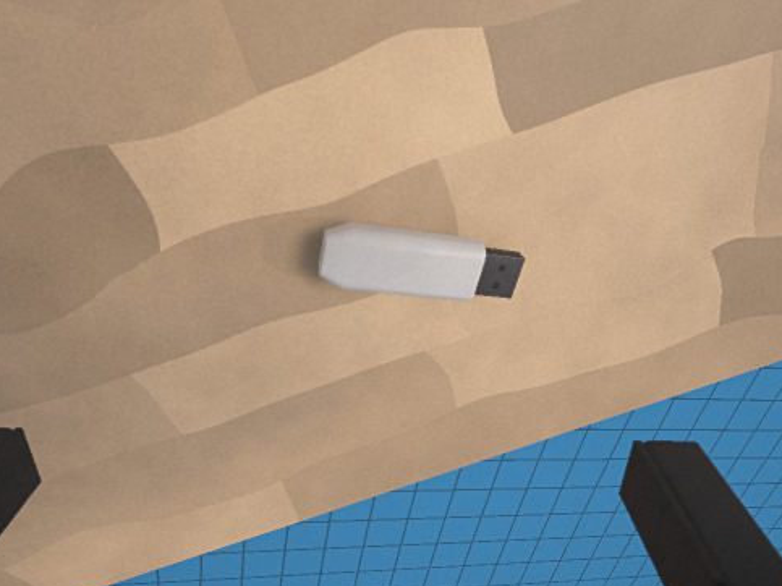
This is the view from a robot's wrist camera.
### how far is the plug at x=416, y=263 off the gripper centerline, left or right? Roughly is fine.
right: 2 cm

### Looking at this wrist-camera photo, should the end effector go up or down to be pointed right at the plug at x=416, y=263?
up

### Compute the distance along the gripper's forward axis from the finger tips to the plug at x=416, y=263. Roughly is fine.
5 cm

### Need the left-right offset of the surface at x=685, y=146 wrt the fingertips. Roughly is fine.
right: 9 cm

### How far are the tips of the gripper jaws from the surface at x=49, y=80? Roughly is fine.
9 cm

